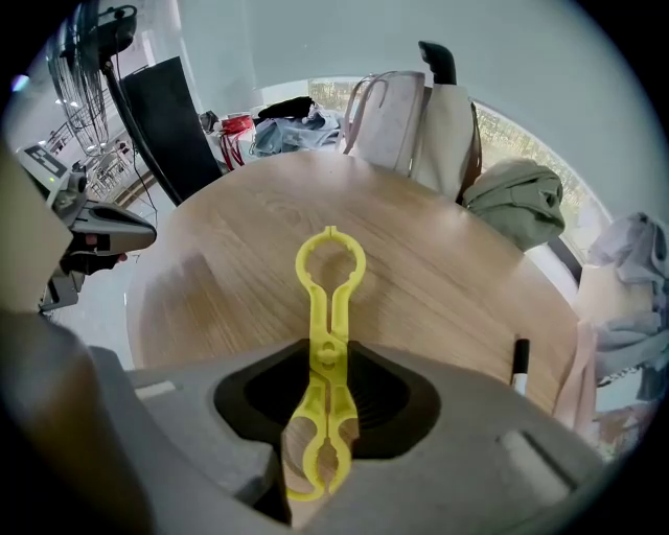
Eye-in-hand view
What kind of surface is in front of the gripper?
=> A light wooden tabletop
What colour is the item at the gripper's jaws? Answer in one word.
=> Yellow
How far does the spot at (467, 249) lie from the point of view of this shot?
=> 167 mm
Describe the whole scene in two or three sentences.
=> A wrist or gripper camera looks down over a rounded wooden tabletop, with a yellow plastic tool that has curved jaws at the gripper. A marker with a black cap lies at the right, and bags and folded fabric sit around the far edge. Part of some other equipment and a dark panel can be seen on the left.
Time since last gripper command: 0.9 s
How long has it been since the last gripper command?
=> 0.9 s
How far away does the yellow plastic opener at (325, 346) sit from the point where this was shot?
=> 103 mm
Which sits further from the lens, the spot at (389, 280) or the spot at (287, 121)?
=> The spot at (287, 121)
